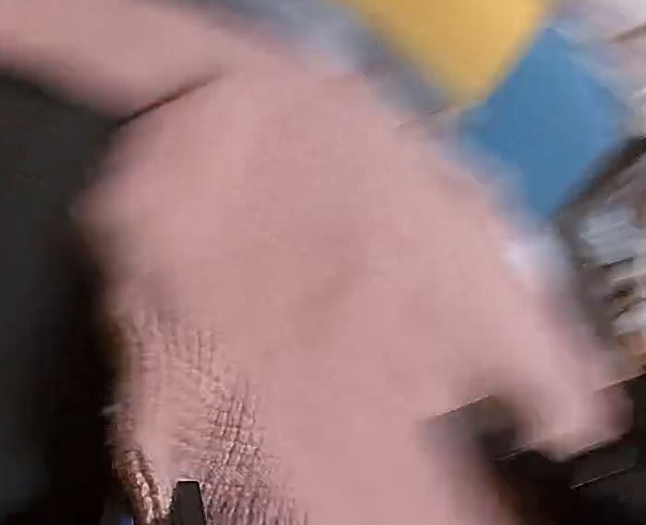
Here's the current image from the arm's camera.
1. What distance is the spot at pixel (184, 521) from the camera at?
Looks like 10.1 cm.
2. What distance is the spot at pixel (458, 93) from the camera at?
Looks like 110.2 cm.
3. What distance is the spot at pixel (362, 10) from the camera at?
Looks like 97.4 cm.
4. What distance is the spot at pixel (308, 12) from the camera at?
Looks like 85.1 cm.
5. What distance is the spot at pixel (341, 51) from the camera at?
Looks like 86.5 cm.
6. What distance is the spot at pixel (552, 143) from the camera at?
Looks like 122.0 cm.
